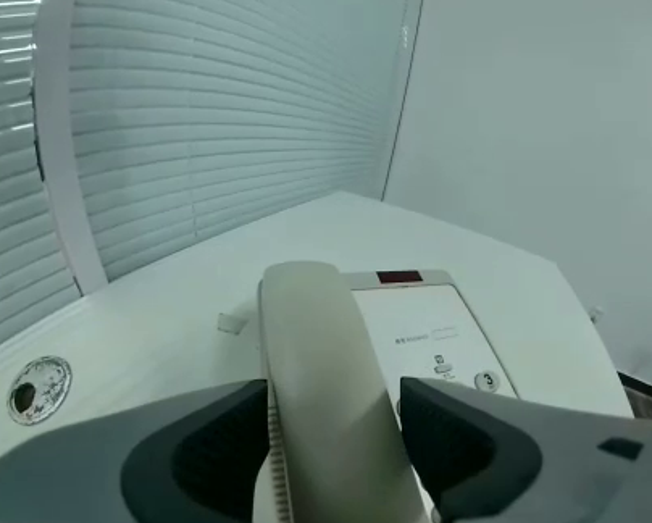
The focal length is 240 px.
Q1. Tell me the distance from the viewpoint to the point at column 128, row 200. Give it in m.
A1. 0.260 m

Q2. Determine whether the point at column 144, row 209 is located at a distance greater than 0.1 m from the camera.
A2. yes

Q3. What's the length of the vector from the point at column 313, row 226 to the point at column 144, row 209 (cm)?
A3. 27.7 cm

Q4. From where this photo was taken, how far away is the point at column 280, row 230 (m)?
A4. 0.420 m

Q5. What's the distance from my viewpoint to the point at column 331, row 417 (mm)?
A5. 80 mm

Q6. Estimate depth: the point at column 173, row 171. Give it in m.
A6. 0.301 m

